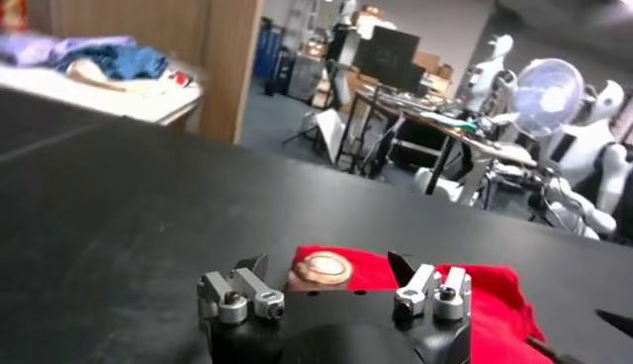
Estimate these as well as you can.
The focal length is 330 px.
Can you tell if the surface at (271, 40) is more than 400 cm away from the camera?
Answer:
Yep
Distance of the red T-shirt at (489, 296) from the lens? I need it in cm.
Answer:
32.4 cm
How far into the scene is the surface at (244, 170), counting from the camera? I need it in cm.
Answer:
49.1 cm
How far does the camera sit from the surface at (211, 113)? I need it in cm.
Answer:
111.2 cm
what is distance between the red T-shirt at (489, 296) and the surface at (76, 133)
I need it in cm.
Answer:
54.9 cm
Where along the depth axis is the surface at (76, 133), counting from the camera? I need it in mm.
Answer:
443 mm
